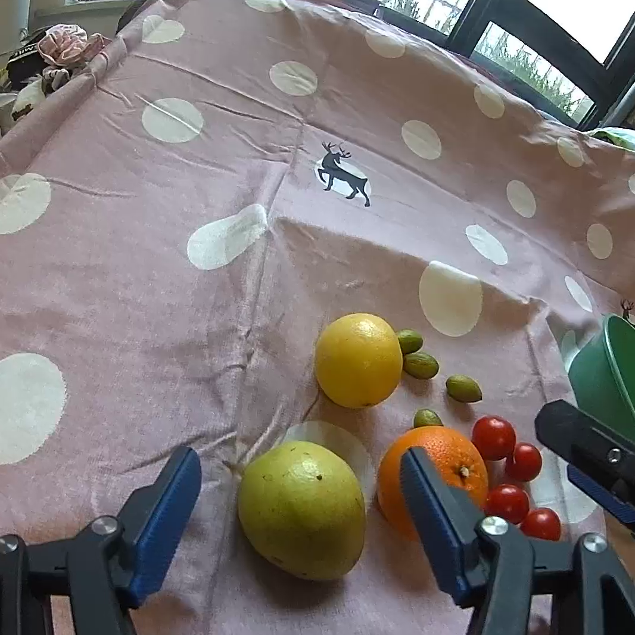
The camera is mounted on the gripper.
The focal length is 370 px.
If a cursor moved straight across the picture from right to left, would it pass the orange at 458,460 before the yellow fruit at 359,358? yes
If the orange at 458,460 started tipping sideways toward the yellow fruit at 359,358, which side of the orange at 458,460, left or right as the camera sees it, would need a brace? left
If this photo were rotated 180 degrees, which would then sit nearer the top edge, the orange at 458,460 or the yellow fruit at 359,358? the orange
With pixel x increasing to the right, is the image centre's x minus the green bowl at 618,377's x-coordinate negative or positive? negative
